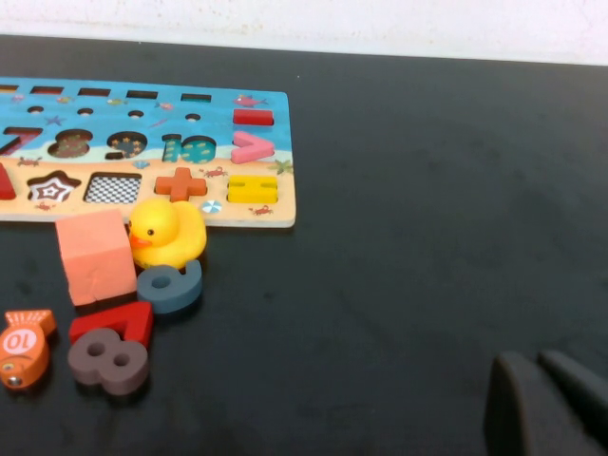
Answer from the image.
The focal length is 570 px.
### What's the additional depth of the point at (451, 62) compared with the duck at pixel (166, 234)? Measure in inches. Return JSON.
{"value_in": 9.4}

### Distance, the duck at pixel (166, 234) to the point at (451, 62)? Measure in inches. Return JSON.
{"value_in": 14.0}

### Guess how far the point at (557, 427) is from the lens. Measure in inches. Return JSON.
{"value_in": 3.2}

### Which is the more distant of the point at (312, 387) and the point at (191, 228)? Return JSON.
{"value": "point at (191, 228)"}

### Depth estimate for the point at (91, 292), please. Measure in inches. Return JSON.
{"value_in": 11.3}

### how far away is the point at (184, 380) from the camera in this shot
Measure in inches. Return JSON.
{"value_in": 10.3}

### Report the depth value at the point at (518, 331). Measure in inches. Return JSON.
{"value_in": 11.9}

